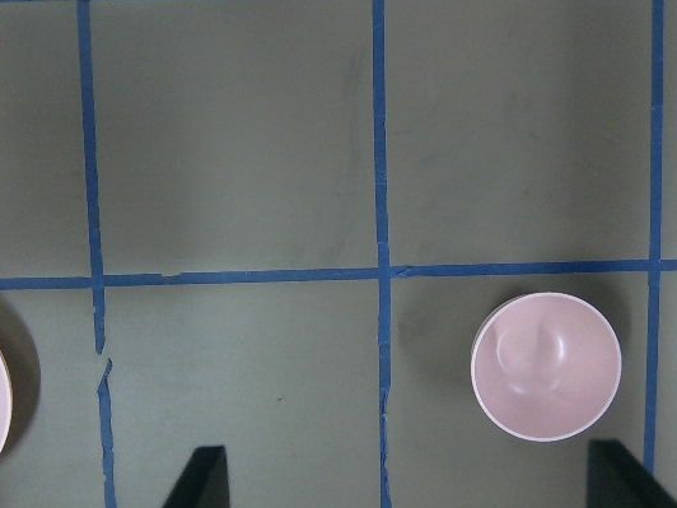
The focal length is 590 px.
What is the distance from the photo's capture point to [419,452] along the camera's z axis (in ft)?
1.714

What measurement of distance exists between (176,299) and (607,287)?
37.2 centimetres

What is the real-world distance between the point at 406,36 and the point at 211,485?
427mm

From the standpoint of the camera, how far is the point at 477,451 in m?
0.523

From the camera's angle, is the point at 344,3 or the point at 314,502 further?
the point at 314,502

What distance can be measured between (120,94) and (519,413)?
1.390 feet

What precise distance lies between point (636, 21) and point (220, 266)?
1.327ft

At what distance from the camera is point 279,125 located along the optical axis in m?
0.492

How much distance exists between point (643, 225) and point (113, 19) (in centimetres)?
47.5

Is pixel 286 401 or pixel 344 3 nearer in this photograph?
pixel 344 3

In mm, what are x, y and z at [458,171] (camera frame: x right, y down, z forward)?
(102, -70, 495)

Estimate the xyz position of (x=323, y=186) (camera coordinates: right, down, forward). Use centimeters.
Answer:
(-1.2, -5.7, 49.7)

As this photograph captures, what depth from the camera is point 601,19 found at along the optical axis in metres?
0.479

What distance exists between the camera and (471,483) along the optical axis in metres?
0.526

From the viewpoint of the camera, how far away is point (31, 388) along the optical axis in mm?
517

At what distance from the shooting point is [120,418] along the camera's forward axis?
0.520 meters

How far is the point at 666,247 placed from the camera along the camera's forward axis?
501mm

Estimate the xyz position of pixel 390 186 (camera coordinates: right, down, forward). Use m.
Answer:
(0.043, -0.057, 0.496)

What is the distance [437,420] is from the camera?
52.0 cm

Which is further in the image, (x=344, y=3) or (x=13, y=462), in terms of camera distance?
(x=13, y=462)

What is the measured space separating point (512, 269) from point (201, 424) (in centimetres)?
30.1
